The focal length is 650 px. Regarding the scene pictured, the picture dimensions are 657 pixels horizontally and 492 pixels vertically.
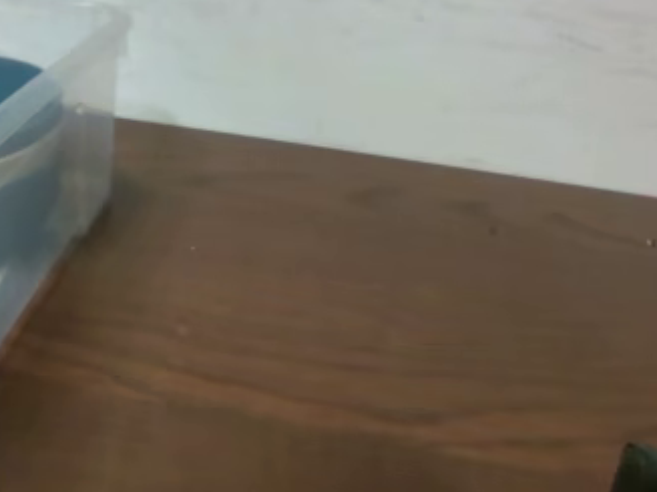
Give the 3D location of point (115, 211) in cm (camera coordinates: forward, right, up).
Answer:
(47.3, -15.8, 2.5)

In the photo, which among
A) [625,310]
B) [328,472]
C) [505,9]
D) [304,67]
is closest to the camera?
[328,472]

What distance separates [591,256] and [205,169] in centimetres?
31.4

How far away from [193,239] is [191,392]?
14.9 centimetres

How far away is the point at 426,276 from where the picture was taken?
45.1cm

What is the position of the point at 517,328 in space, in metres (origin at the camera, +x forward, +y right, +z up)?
(0.415, 0.117, -0.052)

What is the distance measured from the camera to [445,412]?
1.130ft

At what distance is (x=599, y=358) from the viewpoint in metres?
0.401

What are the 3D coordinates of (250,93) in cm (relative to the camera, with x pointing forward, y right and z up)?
(60.3, -7.3, 14.1)

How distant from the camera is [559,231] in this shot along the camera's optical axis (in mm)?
530

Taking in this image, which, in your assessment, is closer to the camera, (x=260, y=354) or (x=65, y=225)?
(x=260, y=354)

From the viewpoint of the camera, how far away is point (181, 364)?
1.137ft

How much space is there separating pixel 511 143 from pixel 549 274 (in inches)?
6.67

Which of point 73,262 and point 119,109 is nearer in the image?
point 73,262

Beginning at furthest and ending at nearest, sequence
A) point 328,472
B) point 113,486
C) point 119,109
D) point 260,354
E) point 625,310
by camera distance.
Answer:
point 119,109 → point 625,310 → point 260,354 → point 328,472 → point 113,486

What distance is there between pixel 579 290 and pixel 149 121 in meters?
0.408

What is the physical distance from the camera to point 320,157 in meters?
0.597

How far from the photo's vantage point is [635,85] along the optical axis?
56.3 cm

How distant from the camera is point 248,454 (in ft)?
0.992

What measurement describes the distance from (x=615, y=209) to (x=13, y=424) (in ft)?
1.644

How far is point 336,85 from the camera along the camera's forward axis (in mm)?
589

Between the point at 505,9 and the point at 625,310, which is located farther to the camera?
the point at 505,9

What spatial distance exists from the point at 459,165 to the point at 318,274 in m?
0.240
